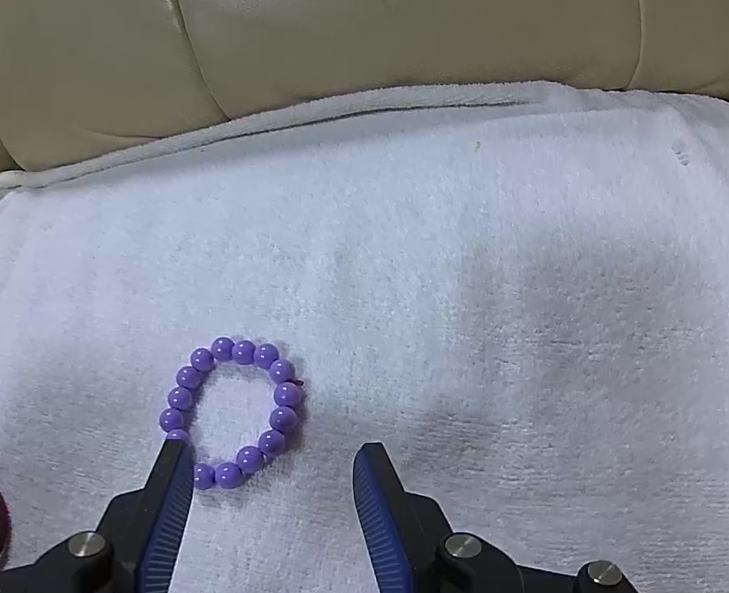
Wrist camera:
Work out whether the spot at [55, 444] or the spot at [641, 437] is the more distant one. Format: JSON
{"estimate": "spot at [55, 444]"}
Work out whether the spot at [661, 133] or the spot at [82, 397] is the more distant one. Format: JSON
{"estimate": "spot at [661, 133]"}
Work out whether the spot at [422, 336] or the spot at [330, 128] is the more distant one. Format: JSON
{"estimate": "spot at [330, 128]"}
